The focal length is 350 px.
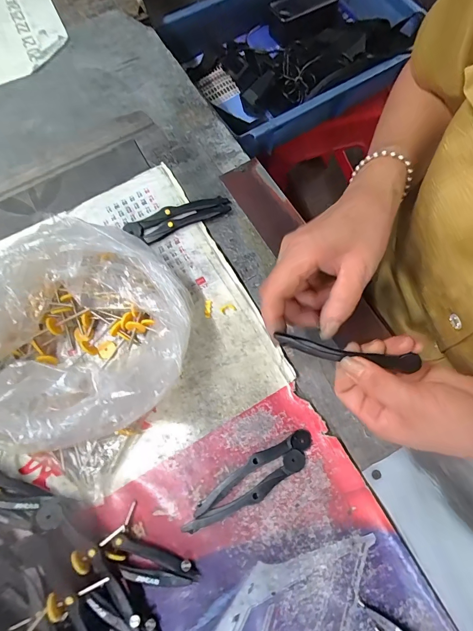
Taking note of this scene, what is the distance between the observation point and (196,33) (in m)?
0.629

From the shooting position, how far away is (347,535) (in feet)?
0.914

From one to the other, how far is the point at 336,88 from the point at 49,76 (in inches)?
15.92

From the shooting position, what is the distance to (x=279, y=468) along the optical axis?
0.971 feet

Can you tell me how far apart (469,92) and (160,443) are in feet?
1.126

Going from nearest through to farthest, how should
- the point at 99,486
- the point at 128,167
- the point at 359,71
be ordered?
the point at 99,486 < the point at 128,167 < the point at 359,71

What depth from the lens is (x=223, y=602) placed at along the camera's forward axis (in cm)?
27.4

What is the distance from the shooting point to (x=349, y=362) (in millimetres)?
253

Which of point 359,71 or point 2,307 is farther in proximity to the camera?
point 359,71

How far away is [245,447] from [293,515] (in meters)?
0.067

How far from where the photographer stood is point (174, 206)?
0.379 meters

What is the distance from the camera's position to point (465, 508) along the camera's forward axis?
0.877ft

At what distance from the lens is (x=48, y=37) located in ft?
1.467

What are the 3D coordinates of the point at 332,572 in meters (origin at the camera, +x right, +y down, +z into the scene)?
(0.078, 0.204, 0.273)

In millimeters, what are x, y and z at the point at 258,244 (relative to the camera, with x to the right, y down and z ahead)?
(25, -74, 362)

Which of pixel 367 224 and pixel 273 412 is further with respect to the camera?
pixel 273 412

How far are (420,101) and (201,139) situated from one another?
23.2 centimetres

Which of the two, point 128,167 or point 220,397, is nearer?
point 220,397

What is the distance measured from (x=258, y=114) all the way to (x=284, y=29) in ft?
0.601

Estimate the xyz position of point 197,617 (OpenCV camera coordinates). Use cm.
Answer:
(-2.7, 23.1, 27.4)

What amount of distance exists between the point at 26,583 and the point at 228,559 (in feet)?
0.476

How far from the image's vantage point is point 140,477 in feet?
1.011

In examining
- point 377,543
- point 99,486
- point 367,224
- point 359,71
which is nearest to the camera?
point 367,224
